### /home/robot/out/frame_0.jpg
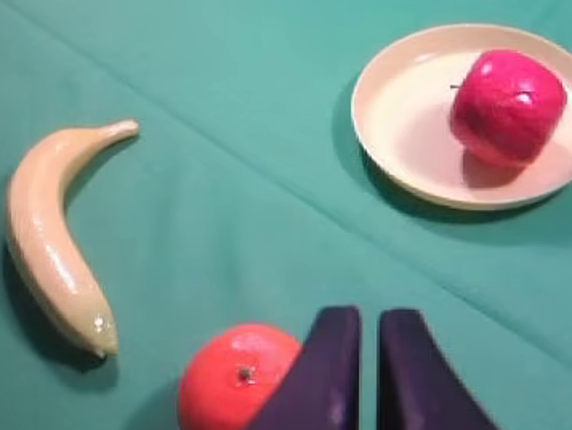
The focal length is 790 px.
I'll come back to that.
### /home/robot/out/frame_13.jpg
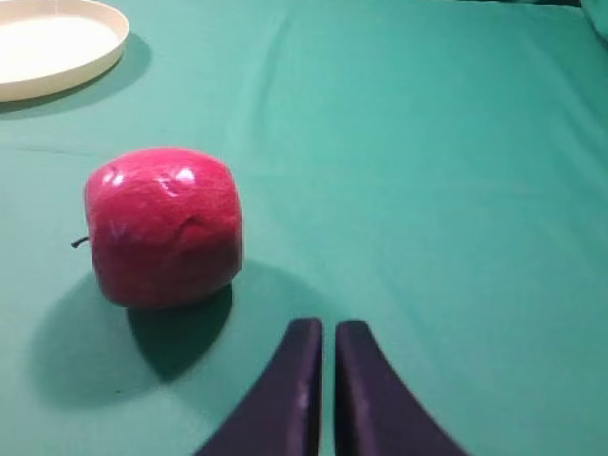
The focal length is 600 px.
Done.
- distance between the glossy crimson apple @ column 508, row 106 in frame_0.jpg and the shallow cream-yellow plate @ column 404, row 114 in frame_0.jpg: 11.0 cm
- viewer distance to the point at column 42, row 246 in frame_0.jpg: 50.4 cm
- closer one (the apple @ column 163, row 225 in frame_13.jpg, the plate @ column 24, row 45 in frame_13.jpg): the apple
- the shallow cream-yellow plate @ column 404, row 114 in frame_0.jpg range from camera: 58.4 cm
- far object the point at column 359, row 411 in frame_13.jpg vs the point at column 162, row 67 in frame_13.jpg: the point at column 162, row 67 in frame_13.jpg
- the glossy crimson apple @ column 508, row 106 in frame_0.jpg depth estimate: 48.7 cm
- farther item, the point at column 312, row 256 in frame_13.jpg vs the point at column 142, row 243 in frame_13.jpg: the point at column 312, row 256 in frame_13.jpg
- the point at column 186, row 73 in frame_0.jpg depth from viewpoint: 64.6 cm
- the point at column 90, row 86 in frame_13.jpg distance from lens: 48.5 cm
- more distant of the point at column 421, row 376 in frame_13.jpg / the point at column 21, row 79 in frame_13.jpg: the point at column 21, row 79 in frame_13.jpg
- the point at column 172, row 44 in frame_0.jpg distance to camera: 67.2 cm
